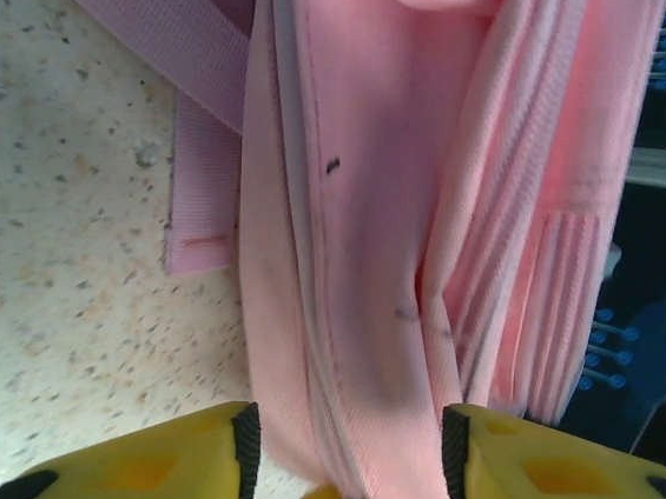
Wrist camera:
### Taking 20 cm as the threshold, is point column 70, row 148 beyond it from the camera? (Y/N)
N

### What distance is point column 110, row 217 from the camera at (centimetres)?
about 13.0 cm

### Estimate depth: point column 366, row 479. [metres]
about 0.114 m

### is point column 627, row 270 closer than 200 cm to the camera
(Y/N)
Y

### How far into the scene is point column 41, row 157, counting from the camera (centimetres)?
about 11.3 cm

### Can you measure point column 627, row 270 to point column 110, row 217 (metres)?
about 0.772 m

